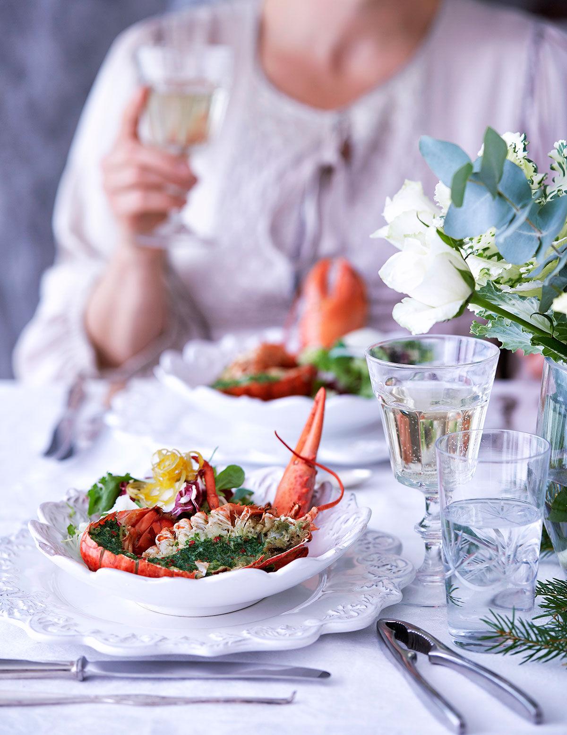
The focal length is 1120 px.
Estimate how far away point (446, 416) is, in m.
0.64
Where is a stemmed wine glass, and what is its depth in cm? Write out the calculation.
Location: (423, 417)
Edges: (421, 604), (434, 337)
Apparent span = √((434 − 421)² + (604 − 337)²) = 267 px
Physical span ≈ 15.5 cm
Depth = focal length × physical span ÷ apparent span = 1120 × 15.5 ÷ 267 = 65.0 cm
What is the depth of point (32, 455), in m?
0.92
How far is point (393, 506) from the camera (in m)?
0.80
